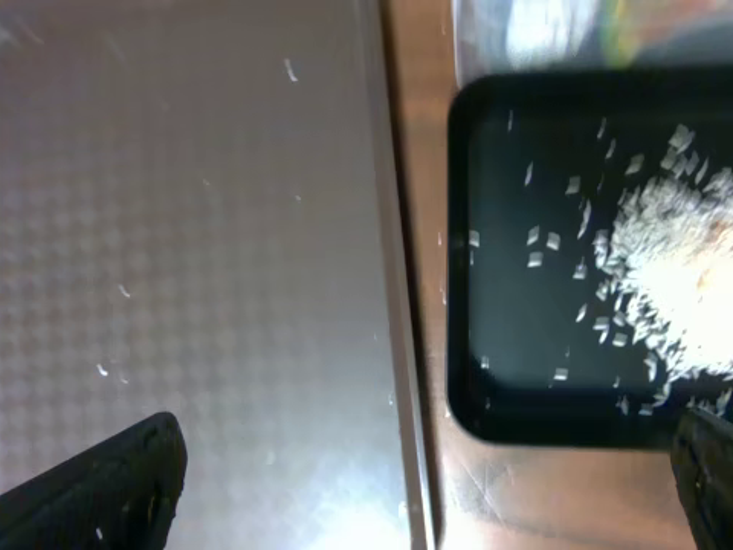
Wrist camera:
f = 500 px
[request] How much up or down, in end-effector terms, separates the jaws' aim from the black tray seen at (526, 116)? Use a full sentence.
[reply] The up/down offset of the black tray seen at (526, 116) from the tool axis, in the end effector's frame, is 3.5 centimeters up.
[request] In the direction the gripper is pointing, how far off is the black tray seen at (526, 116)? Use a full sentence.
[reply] The approach depth from the fingertips to the black tray seen at (526, 116) is about 22.2 centimeters.
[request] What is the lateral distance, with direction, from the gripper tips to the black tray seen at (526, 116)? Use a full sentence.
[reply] The lateral shift required before the jaws line up with the black tray seen at (526, 116) is 6.0 centimeters to the right.
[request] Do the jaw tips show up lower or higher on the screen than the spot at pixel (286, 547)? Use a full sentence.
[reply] The jaw tips are higher in the picture.
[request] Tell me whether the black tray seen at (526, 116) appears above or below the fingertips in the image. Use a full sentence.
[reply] In the image, the black tray seen at (526, 116) is above the fingertips.
